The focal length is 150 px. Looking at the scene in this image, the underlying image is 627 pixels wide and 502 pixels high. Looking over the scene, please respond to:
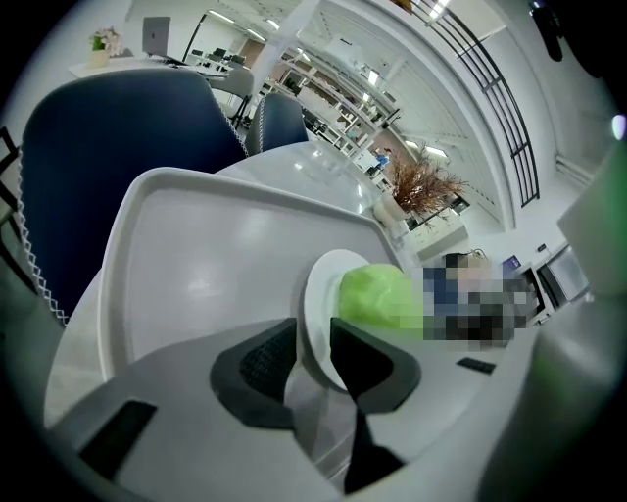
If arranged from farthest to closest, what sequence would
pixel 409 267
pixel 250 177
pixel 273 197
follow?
pixel 409 267, pixel 250 177, pixel 273 197

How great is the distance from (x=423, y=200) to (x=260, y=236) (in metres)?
0.424

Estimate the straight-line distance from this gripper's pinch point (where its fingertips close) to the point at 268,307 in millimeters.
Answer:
43

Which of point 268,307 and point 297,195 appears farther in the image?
point 297,195

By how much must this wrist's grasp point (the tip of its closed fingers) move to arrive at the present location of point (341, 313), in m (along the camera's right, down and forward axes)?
(0.017, 0.004, 0.009)

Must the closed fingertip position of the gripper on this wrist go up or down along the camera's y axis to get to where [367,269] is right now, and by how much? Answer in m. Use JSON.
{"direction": "up", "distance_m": 0.033}

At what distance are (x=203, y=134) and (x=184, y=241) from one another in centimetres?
24.6

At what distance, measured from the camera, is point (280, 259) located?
141 mm

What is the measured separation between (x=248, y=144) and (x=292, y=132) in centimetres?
20.8

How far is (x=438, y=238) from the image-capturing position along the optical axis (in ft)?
9.500

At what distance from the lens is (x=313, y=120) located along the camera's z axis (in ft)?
10.281

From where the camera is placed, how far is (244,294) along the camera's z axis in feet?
0.344

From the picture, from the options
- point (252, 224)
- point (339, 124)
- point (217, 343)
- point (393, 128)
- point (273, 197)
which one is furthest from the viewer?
point (393, 128)

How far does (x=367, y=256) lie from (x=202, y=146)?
36.1cm

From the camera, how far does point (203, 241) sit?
0.102 metres

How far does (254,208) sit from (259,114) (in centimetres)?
35.0

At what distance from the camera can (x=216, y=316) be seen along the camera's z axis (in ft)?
0.281

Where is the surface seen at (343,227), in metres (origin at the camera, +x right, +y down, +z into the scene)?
(0.052, -0.030, 0.242)

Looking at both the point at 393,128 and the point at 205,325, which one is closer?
the point at 205,325

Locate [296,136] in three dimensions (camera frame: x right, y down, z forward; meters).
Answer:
(-0.061, -0.419, 0.493)

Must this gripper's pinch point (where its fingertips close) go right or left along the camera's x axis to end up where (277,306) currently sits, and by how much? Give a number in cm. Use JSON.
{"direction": "left", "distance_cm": 3.6}

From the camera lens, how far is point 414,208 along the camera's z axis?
37.3 cm

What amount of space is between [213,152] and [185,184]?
0.203 m

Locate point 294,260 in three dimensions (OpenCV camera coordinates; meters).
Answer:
(-0.018, 0.015, 0.151)

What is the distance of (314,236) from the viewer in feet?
0.617

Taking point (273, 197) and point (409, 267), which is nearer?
point (273, 197)

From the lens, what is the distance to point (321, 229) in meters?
0.203
